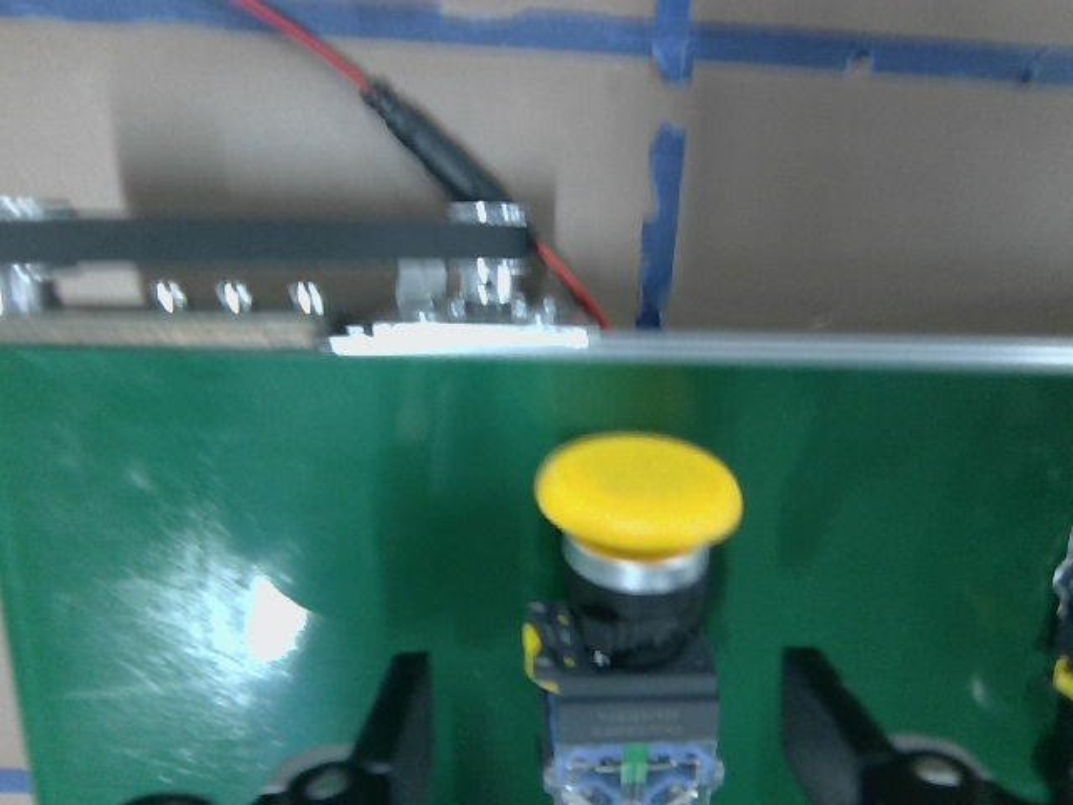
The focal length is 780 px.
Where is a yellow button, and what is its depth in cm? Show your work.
Location: (639, 495)
Endpoints: (537, 496), (741, 496)
Size in the image = 741 - 537 = 204 px
Real size: about 4.2 cm
Depth = focal length * real size / size in the image = 780 * 4.2 / 204 = 16.1 cm
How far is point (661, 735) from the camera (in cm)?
16.3
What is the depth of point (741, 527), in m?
0.17
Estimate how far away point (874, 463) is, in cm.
17.2
